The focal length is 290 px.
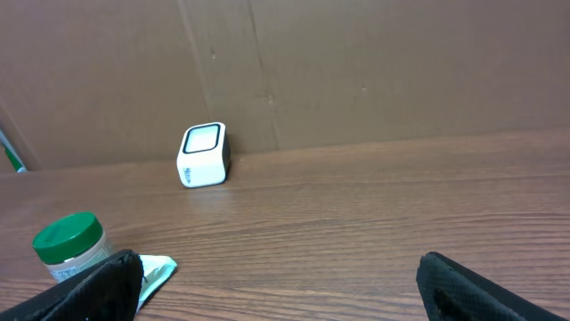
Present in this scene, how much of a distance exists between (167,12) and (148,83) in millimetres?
167

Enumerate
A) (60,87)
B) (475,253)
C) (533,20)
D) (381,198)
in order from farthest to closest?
(60,87) > (533,20) > (381,198) > (475,253)

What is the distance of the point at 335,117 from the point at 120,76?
50.7 cm

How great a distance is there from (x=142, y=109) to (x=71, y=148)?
0.968ft

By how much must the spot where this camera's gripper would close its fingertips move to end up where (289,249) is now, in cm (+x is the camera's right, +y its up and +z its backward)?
(0.9, -8.0, -27.5)

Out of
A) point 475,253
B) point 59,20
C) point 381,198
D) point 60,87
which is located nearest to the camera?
point 475,253

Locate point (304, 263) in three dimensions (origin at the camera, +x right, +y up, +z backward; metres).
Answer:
(0.026, -0.124, -0.343)

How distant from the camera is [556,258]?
289 mm

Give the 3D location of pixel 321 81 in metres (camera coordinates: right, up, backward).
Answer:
(0.080, 0.156, -0.582)

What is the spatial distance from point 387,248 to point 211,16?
1.711ft

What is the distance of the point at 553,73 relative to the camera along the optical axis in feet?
1.631

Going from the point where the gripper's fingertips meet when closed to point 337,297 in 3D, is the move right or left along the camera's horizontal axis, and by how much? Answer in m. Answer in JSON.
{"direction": "right", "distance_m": 0.057}

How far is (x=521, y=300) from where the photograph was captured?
62 mm

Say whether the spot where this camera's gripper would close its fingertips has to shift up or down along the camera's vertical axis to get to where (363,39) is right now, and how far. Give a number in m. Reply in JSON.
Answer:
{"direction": "up", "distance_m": 0.256}

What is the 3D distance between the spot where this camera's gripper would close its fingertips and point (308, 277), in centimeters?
25.0

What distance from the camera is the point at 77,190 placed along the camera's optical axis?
66.2 cm

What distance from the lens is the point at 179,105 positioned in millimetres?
676

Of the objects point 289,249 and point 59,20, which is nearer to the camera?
point 289,249

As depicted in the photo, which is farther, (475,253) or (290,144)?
(290,144)

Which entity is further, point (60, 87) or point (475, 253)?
point (60, 87)

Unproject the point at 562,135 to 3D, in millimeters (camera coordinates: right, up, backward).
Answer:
(492, 43, -503)

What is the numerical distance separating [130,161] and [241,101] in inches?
14.96

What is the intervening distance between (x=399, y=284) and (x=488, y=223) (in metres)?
0.150

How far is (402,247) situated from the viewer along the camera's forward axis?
1.110 ft

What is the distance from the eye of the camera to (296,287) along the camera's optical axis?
313 mm

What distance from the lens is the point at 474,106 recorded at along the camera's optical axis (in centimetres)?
54.5

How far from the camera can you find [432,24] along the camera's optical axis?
0.499m
